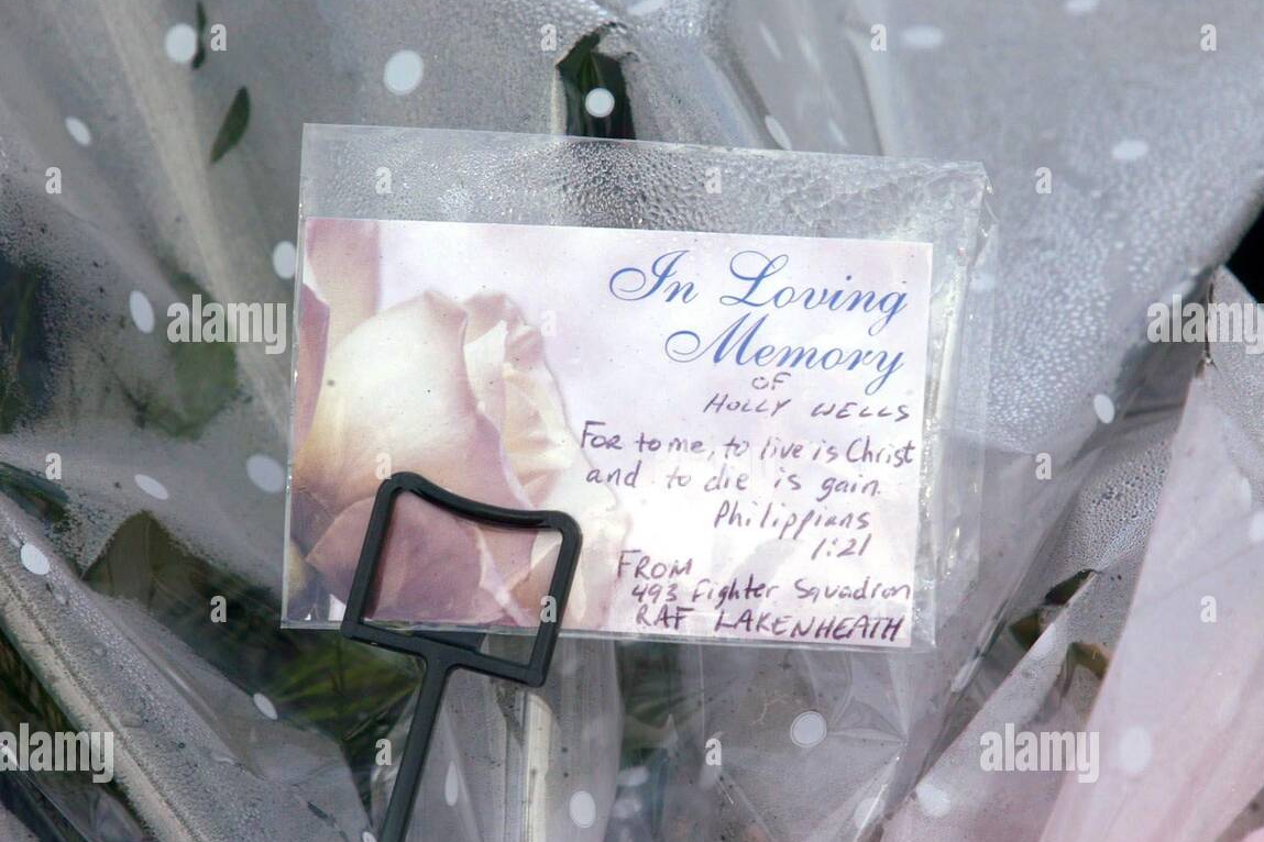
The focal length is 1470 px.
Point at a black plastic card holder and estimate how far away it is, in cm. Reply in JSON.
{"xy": [439, 656], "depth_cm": 20.9}
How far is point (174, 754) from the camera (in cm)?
21.3
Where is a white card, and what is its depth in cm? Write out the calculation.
Pixel: (623, 424)
Edge pixels: (296, 378), (920, 458)
Span in the image = √((920 - 296)² + (458 - 378)²) = 629 px
Real span ≈ 9.1 cm
Depth = focal length × real span / span in the image = 1470 × 9.1 / 629 = 21.3 cm
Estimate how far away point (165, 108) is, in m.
0.21
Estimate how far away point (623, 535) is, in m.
0.21
